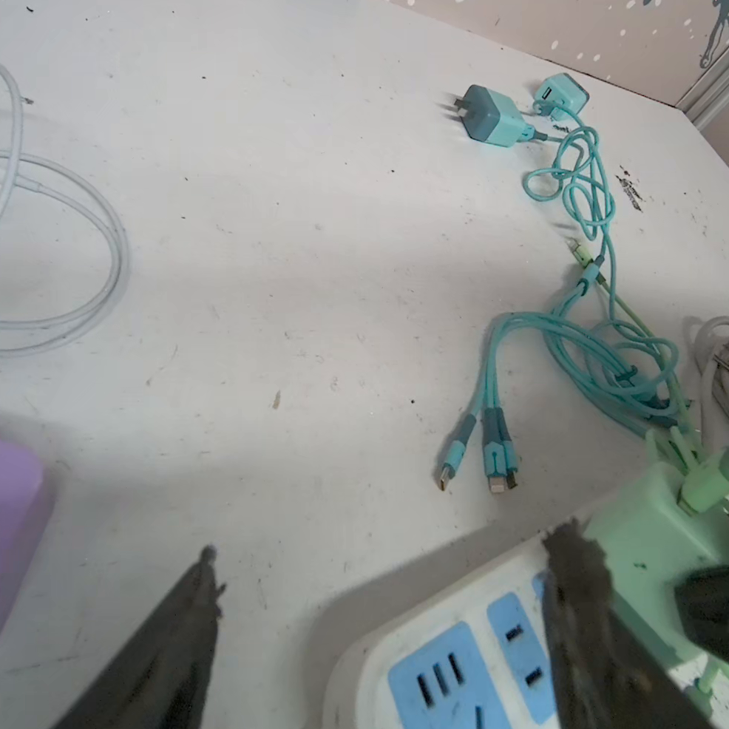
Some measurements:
Query: Is the plug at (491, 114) closer to the image's right edge than to its left edge?
(1) yes (2) no
Result: (1)
Query: If the plug is the target, is a leftward correction in the camera view the wrong move?
(1) yes (2) no
Result: (1)
